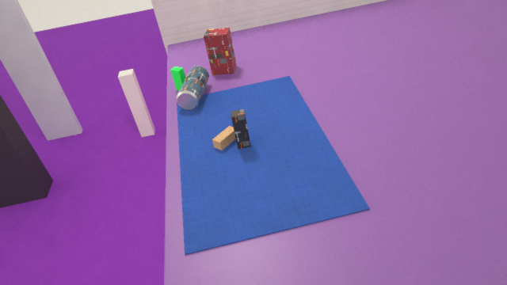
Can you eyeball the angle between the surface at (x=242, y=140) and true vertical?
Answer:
0°
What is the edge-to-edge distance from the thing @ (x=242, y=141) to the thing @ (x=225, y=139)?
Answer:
0.4 inches
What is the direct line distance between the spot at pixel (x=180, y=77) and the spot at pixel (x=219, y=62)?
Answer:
4.7 inches
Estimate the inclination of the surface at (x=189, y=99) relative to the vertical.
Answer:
1°
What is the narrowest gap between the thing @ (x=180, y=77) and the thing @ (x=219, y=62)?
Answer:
3.2 inches
